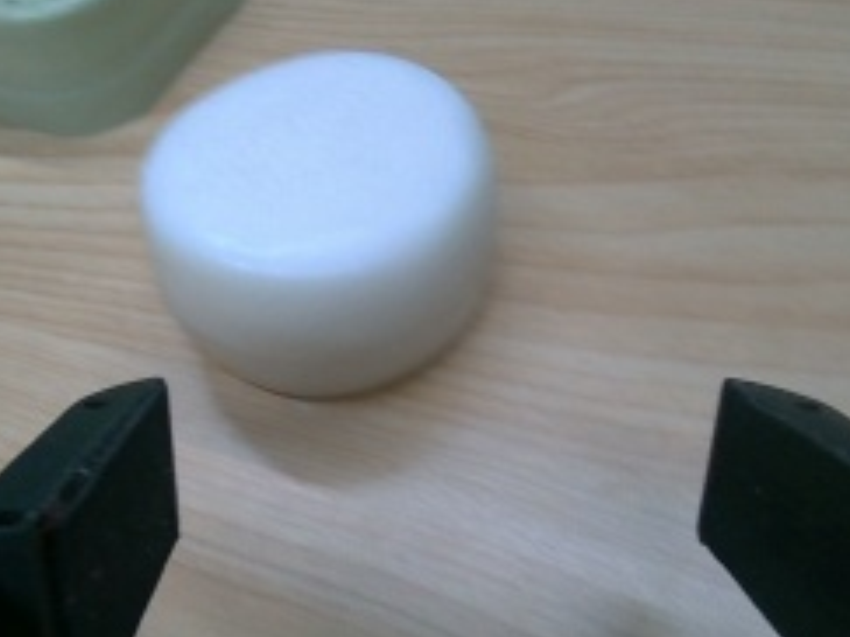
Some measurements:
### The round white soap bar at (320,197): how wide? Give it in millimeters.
Approx. 59 mm

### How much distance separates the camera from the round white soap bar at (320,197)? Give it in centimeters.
Approx. 12.7 cm

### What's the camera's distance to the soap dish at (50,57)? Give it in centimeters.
Approx. 18.7 cm

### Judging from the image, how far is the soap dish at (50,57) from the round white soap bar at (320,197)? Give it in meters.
Approx. 0.106 m

